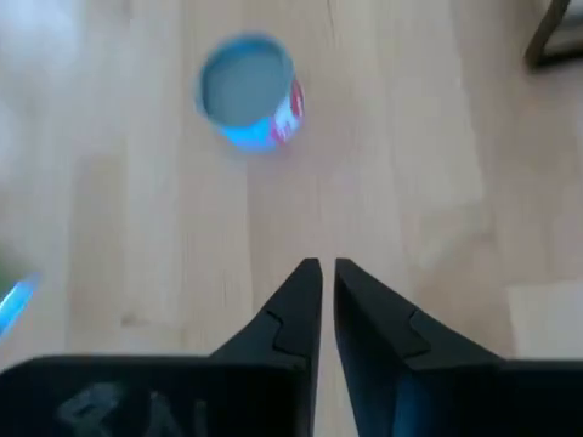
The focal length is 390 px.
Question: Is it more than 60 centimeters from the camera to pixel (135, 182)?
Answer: No

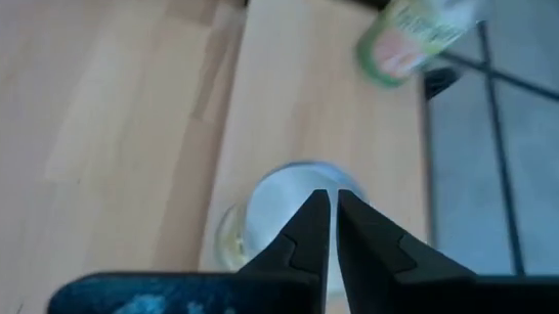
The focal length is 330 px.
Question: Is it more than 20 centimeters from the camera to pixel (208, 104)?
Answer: Yes

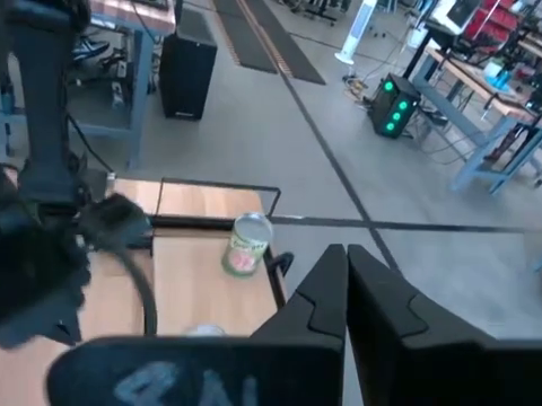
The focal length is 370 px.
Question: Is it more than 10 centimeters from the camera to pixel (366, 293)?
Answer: No

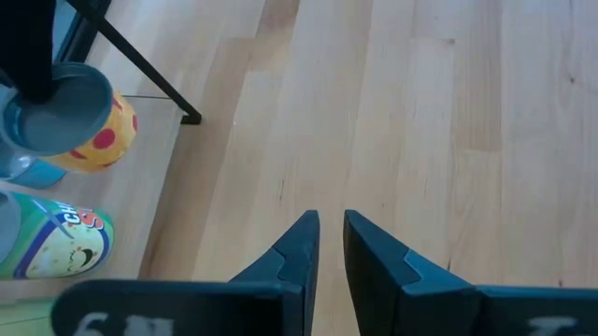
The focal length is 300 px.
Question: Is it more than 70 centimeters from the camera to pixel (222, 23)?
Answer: No

